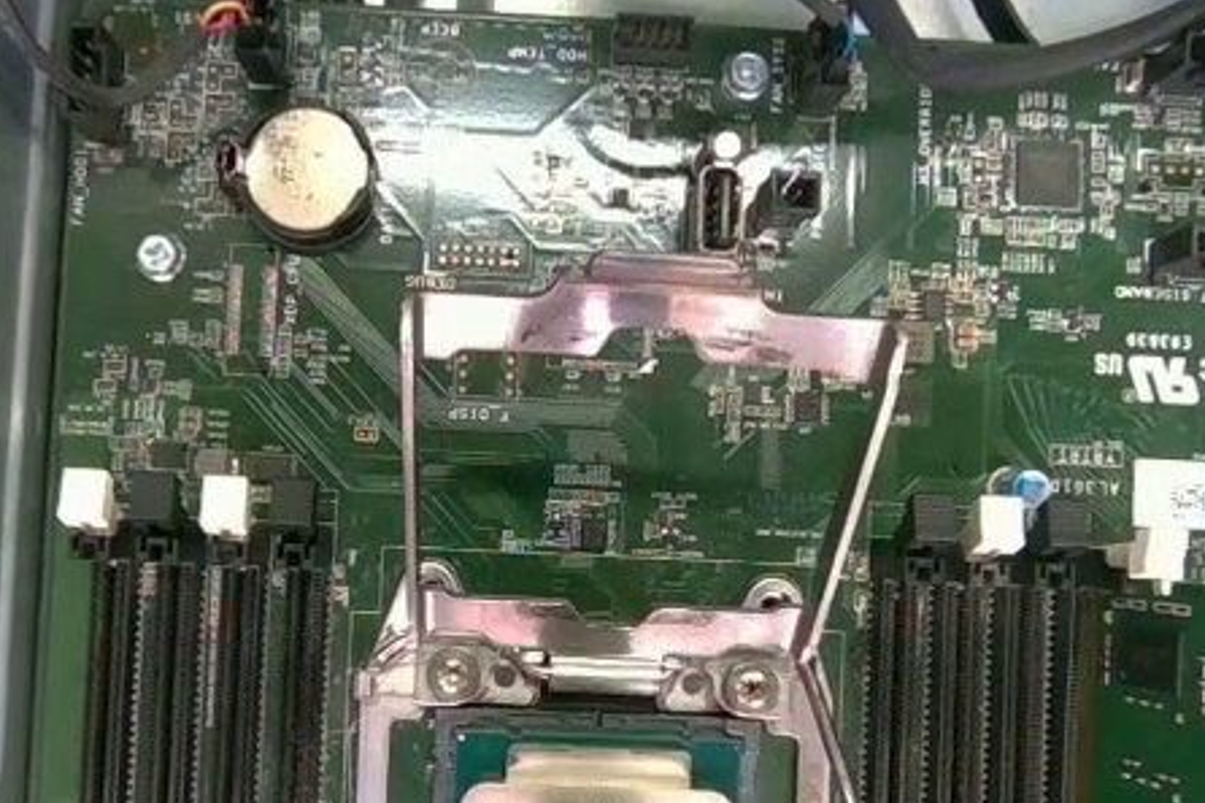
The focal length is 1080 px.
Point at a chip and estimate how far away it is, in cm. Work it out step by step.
Position in the image: (1044, 160)
Edges: (1014, 174), (1082, 174)
Span in pixels = 1082 - 1014 = 68 px
Physical span ≈ 1.1 cm
Distance from the camera = focal length × physical span / span in pixels = 1080 × 1.1 / 68 = 17.5 cm
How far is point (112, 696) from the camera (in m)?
0.169
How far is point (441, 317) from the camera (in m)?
0.166
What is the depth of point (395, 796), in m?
0.170
